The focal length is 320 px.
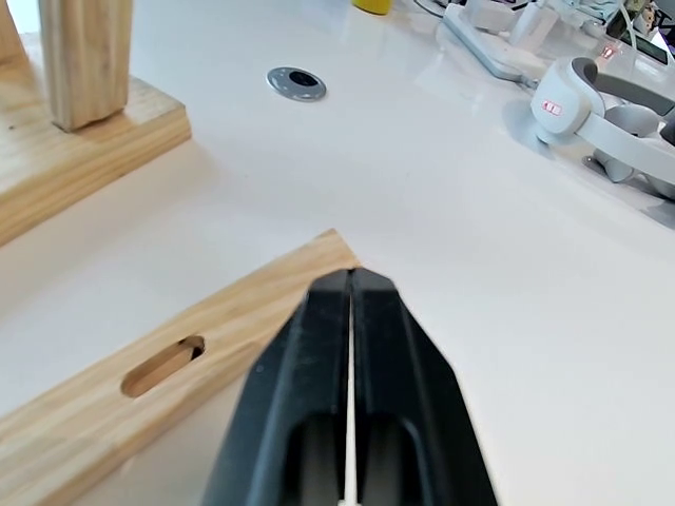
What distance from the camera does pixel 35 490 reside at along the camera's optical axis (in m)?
0.097

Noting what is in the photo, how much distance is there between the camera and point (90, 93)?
6.56 inches

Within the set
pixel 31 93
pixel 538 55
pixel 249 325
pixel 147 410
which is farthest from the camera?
pixel 538 55

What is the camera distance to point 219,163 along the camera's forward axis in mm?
226

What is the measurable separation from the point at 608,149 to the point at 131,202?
41.8cm

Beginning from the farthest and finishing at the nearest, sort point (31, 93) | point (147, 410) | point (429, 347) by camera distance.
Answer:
point (31, 93)
point (147, 410)
point (429, 347)

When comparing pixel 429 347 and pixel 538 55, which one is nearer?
pixel 429 347

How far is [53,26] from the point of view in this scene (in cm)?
13.4

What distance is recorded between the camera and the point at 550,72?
1.189ft

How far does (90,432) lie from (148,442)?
0.064ft

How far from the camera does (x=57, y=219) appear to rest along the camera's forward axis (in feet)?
0.561

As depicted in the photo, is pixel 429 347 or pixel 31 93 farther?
pixel 31 93

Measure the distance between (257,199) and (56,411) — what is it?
14.9 cm

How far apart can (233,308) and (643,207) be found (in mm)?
442

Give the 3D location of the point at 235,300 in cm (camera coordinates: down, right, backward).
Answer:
(1.5, -5.0, -14.9)

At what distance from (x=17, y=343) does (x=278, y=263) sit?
0.116m

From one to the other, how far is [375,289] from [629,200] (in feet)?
1.367

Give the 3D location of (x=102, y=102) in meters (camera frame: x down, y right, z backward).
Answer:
(-0.091, -0.132, -0.176)

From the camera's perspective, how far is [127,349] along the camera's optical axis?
0.124m

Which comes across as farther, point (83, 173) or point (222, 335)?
point (83, 173)

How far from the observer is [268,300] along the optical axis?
154 millimetres

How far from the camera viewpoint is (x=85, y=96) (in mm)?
166

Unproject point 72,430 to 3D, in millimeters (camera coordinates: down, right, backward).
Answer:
(55, -91, -107)
